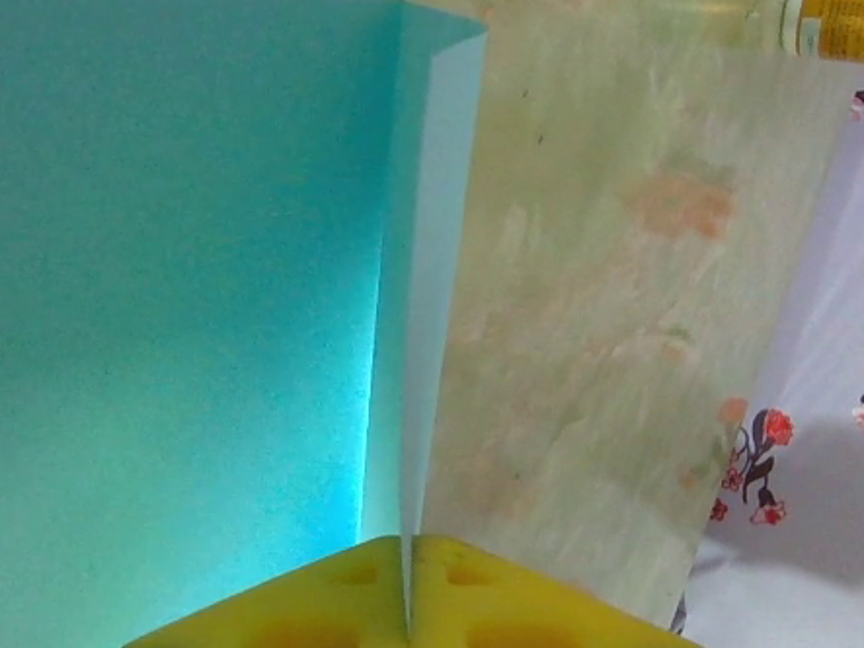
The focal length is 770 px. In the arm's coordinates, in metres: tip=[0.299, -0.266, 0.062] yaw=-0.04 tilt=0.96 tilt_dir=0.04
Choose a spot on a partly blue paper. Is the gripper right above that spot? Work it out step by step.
Partly blue paper: pixel (117, 244)
Spot straight below the gripper: (164, 399)
Error right in the picture ≈ -0.003 m
Error up in the picture ≈ 0.028 m
Picture right, in the arm's axes = (cos(yaw), sin(yaw)) = (cos(-0.04), sin(-0.04)) = (0.999, -0.040)
Picture up, in the arm's axes = (-sin(yaw), cos(yaw)) = (0.040, 0.999)
Move = error right × picture right + error up × picture up = -0.003 × (0.999, -0.040) + 0.028 × (0.040, 0.999) = (-0.002, 0.028) m
New position = tip + move = (0.299, -0.266) + (-0.002, 0.028) = (0.297, -0.238) m
Distance to move = √((-0.002)² + 0.028²) = 0.028 m
Lined up (within 0.02 m)? 0.028 ≥ 0.02, so no
